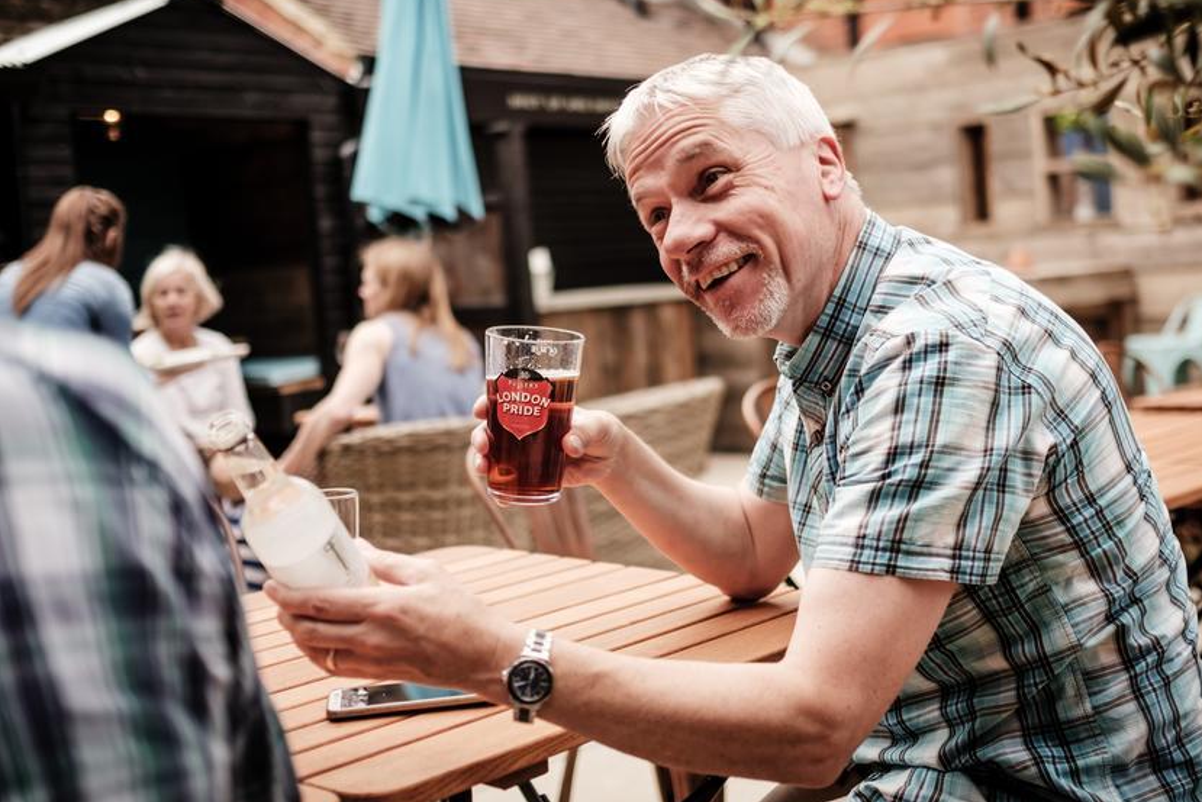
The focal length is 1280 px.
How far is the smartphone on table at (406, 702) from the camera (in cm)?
154.5
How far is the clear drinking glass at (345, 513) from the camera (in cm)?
144.9
